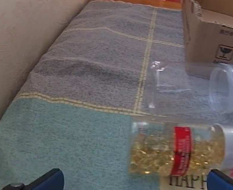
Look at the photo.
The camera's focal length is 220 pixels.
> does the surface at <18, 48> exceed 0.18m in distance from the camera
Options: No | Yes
Yes
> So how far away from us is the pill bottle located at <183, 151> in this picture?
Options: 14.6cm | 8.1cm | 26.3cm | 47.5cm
14.6cm
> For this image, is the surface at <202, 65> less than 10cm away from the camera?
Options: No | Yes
No
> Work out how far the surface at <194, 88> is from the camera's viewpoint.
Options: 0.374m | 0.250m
0.250m
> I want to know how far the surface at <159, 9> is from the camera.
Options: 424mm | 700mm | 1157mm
424mm
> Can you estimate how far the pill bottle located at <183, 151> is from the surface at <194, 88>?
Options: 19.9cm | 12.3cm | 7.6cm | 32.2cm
12.3cm
